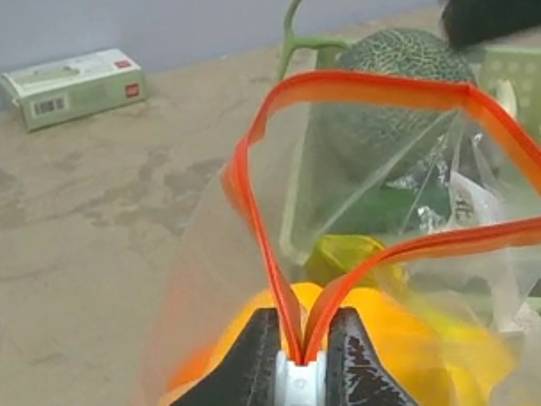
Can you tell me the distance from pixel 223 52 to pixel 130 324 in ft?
1.317

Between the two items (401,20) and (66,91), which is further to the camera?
(401,20)

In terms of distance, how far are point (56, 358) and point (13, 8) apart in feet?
1.144

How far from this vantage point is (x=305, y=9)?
2.582 feet

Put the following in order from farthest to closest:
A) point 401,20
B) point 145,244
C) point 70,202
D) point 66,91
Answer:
point 401,20 → point 66,91 → point 70,202 → point 145,244

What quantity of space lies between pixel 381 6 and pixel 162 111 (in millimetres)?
341

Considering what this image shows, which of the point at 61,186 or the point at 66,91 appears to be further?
the point at 66,91

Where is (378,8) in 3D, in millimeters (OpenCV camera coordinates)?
(133, -239, 841)

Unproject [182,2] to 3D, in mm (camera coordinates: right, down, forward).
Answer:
(-87, -200, 706)

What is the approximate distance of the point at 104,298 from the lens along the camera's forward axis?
45.6 centimetres

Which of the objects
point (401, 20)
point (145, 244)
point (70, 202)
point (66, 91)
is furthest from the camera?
point (401, 20)

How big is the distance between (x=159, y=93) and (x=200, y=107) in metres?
0.051

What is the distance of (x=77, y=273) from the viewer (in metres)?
0.476

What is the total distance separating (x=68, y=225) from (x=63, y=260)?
0.040 m

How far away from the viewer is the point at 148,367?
0.403m

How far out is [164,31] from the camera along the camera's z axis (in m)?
0.711

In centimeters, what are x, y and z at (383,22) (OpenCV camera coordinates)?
(13.8, -22.0, 83.6)

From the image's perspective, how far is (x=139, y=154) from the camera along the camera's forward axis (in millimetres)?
595

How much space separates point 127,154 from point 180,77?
5.84 inches

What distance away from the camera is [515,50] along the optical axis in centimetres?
55.3

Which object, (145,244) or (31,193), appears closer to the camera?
(145,244)

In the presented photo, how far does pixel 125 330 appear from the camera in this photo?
43.3cm

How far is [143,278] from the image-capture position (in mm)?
469
